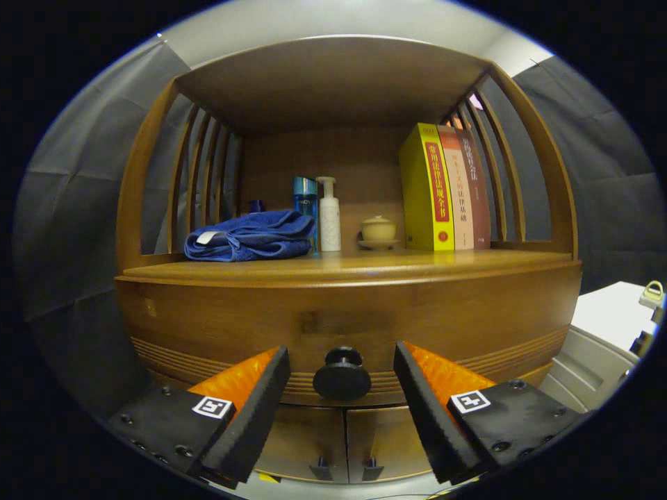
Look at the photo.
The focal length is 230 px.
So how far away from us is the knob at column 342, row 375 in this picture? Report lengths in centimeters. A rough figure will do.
12cm

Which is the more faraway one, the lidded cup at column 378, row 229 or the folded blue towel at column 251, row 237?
The lidded cup

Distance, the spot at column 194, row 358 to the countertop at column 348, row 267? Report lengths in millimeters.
195mm

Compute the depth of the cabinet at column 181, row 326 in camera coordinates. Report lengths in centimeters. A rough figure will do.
18cm

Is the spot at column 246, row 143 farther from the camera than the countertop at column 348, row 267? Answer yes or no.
Yes

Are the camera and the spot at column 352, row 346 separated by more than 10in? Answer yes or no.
No

